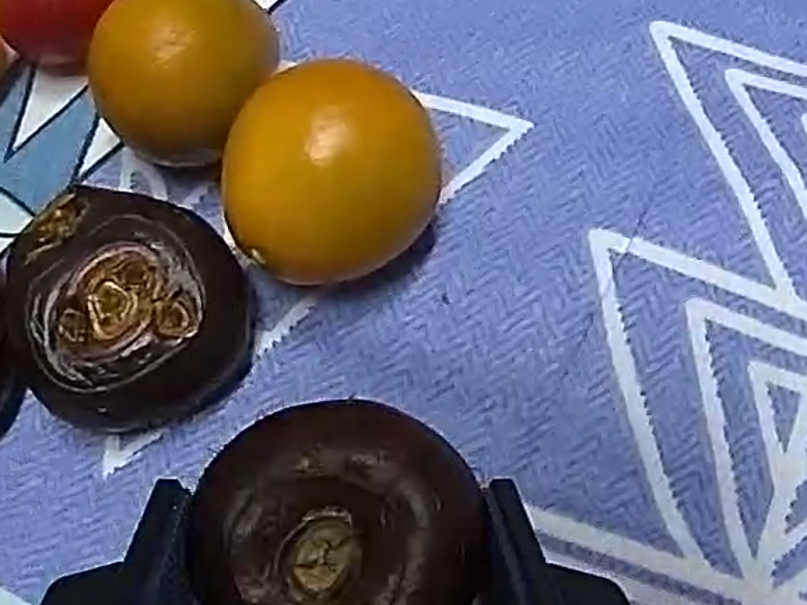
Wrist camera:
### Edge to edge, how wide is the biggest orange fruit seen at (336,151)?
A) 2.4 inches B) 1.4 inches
B

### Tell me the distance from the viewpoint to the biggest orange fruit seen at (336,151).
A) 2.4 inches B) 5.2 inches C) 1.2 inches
B

